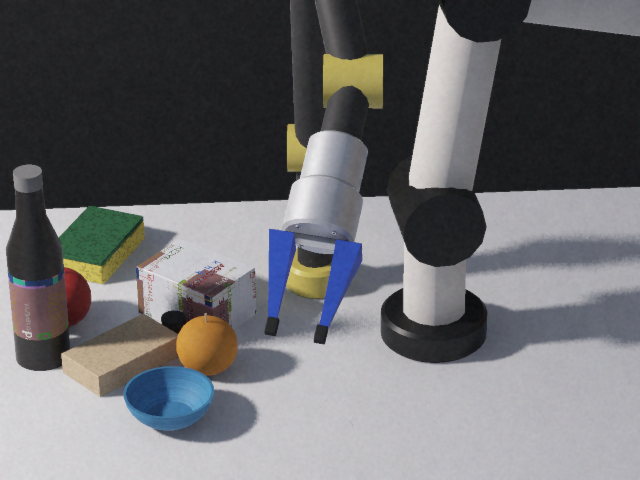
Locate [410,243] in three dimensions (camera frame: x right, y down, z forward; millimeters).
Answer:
(95, 4, 2416)

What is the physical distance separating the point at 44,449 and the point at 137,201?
79.5 centimetres

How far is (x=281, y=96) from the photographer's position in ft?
9.977

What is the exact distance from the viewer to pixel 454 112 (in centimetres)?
236.2

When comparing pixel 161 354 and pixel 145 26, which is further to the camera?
pixel 145 26

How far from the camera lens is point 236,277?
2530 millimetres

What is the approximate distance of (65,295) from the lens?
2.468m

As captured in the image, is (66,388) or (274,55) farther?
(274,55)

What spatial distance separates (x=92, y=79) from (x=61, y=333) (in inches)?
24.42

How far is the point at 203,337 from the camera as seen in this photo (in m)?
2.440

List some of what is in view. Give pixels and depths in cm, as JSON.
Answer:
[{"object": "bowl", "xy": [169, 397], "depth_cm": 243.0}, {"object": "bottle", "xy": [36, 278], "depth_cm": 242.6}]

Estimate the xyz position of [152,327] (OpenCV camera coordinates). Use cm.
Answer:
(-18.3, 9.6, 251.0)

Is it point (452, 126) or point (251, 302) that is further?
point (251, 302)

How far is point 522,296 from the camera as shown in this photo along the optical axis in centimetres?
260.6

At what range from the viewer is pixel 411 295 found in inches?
97.90

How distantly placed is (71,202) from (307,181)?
1.016 metres

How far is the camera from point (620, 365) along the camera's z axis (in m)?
2.485

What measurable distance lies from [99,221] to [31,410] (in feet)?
1.129
